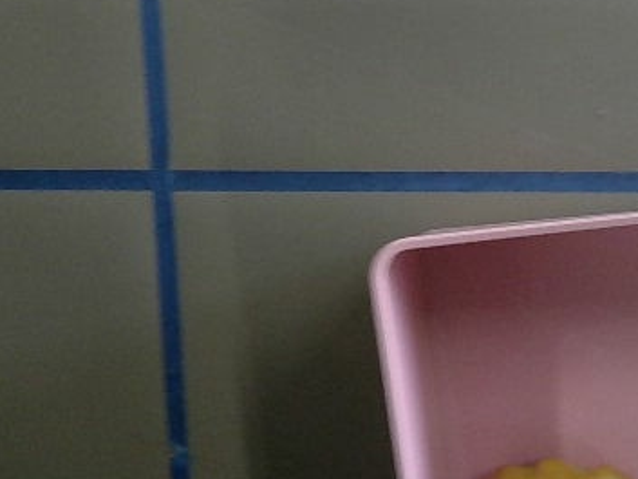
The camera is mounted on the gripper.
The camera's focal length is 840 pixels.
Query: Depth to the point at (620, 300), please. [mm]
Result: 382 millimetres
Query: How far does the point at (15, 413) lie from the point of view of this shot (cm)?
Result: 43.4 centimetres
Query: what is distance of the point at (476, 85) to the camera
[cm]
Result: 38.4 centimetres
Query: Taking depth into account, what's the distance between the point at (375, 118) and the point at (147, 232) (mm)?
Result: 122 millimetres
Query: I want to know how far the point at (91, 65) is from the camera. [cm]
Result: 40.8 centimetres
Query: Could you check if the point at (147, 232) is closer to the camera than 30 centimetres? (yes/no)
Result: no
